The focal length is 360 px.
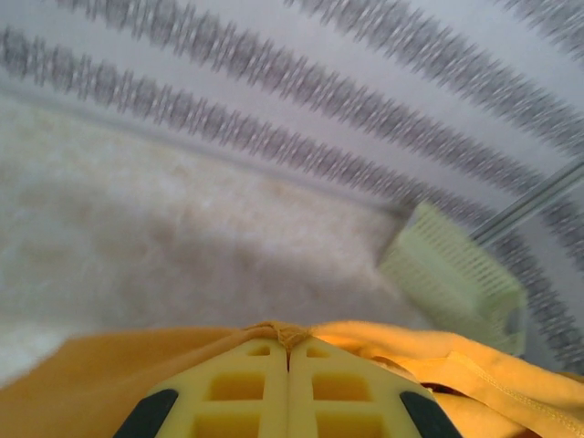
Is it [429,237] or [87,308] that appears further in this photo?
[429,237]

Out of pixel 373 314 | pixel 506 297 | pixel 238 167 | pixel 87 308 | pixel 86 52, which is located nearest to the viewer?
pixel 87 308

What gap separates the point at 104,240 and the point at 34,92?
0.938 ft

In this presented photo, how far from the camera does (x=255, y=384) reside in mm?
72

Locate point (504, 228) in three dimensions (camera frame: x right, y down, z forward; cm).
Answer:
(55.7, 1.7, 90.8)

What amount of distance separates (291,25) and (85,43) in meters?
0.300

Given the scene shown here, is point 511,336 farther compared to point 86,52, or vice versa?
point 511,336

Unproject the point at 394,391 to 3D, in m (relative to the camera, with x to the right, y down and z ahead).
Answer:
(0.020, 0.030, 0.064)

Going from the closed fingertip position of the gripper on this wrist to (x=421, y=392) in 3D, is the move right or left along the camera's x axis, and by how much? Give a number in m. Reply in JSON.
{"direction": "right", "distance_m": 0.023}

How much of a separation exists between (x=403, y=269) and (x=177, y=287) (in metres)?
0.410

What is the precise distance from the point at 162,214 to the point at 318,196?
338mm

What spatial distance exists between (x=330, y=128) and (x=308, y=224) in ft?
0.608

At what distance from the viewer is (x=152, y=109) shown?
0.604 metres

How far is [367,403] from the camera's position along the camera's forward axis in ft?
0.198

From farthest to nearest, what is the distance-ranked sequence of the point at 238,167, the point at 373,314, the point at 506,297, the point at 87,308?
the point at 506,297 > the point at 238,167 > the point at 373,314 > the point at 87,308

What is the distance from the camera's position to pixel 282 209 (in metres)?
0.689

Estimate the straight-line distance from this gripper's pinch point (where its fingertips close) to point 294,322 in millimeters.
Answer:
468

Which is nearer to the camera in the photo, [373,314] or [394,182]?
[373,314]

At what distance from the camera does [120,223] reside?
51.1cm

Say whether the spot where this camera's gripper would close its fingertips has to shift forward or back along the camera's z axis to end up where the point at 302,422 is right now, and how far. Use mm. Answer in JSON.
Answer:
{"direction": "back", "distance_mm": 38}

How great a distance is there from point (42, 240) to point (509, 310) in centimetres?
84.0

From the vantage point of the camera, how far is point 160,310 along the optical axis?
46.1 centimetres

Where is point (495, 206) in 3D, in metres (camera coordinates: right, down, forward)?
(0.525, -0.038, 0.890)

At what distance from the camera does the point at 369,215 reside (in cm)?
81.3

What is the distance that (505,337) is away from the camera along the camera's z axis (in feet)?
2.246

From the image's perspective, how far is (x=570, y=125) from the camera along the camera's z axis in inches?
28.00

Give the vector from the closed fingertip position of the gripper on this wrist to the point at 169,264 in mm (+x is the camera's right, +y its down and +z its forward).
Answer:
(-166, 25, 414)
